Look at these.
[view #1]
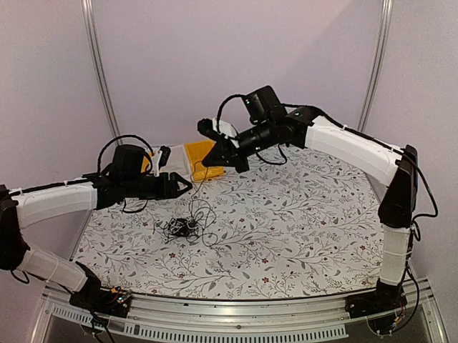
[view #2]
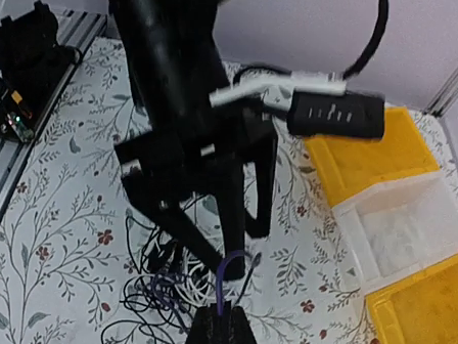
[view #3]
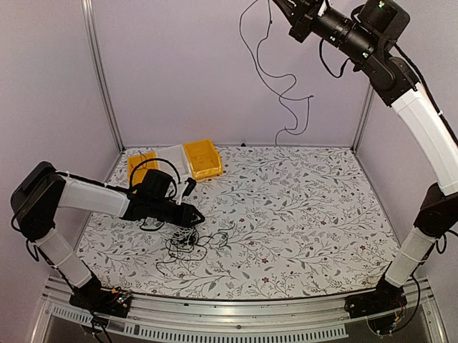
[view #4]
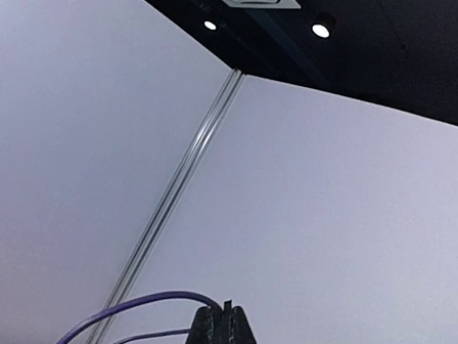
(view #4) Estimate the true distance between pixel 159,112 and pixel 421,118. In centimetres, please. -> 57.9 cm
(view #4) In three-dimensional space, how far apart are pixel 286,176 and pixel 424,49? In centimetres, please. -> 308.4 cm
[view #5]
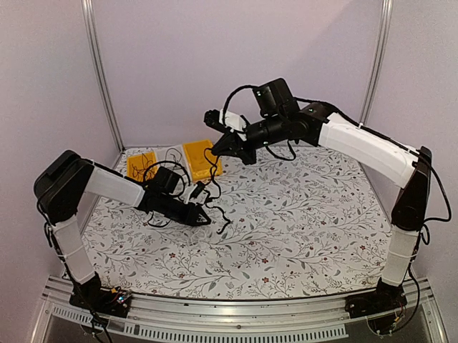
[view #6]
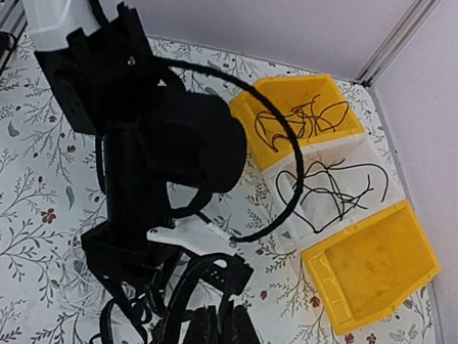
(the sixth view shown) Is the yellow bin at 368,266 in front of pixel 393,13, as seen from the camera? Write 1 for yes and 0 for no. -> 1
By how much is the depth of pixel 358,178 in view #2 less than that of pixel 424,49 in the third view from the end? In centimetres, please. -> 241.5 cm
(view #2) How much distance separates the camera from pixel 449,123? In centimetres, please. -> 65.4 cm
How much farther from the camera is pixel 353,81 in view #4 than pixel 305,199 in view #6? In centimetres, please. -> 349.7 cm
